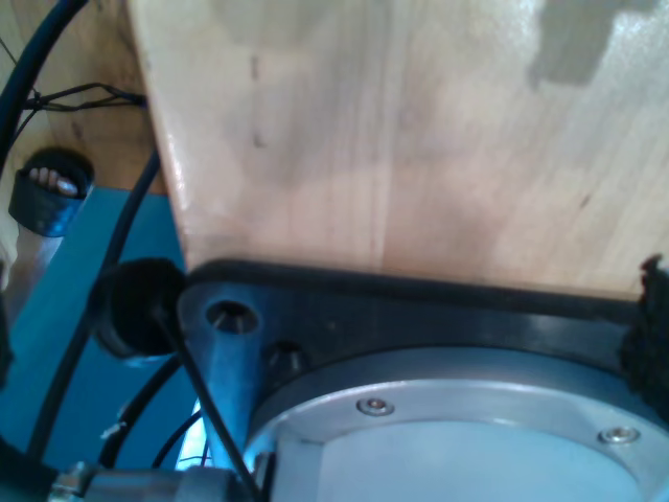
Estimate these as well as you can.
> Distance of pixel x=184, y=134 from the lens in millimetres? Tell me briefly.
Pixel x=184, y=134 sits about 117 millimeters away.
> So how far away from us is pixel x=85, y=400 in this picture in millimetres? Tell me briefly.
I'd say 1057 millimeters.
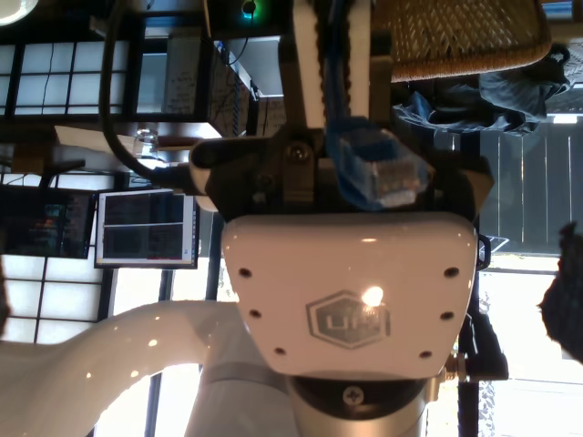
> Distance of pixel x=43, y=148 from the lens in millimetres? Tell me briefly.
Pixel x=43, y=148 sits about 2046 millimeters away.
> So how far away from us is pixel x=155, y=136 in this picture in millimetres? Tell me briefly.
I'd say 1846 millimeters.
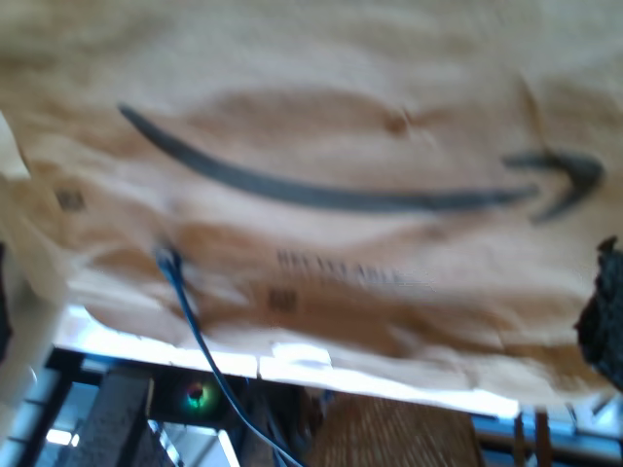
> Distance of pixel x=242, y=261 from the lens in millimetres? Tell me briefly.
Pixel x=242, y=261 sits about 451 millimeters away.
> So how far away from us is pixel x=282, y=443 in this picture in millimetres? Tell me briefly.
I'd say 1905 millimeters.
